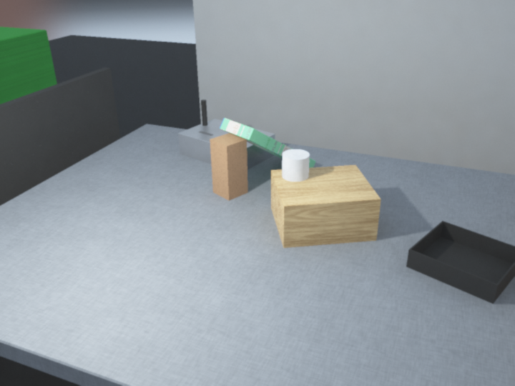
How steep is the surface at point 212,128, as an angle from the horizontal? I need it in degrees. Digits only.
0

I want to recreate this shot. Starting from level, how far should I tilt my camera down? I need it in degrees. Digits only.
27

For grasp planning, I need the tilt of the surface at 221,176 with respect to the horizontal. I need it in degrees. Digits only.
90

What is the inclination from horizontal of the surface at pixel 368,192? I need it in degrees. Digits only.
0

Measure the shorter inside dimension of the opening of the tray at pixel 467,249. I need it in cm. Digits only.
10.6

